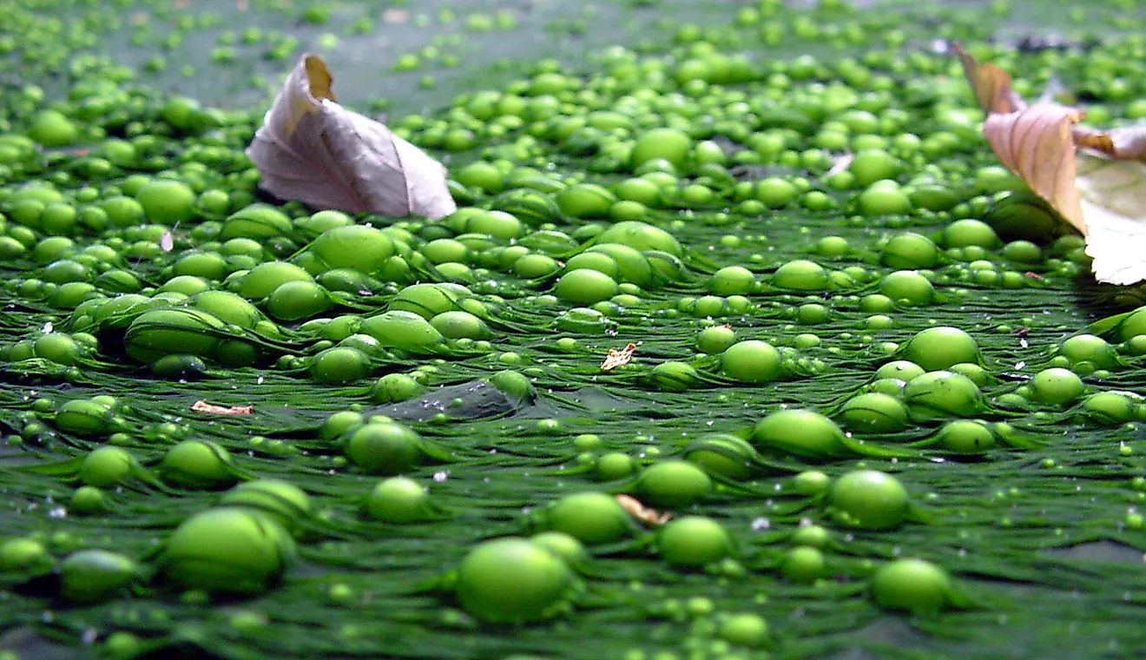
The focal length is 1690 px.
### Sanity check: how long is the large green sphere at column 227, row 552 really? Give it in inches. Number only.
0.8

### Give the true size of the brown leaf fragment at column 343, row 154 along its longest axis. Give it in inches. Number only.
2.1

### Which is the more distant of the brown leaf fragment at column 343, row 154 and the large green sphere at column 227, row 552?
brown leaf fragment

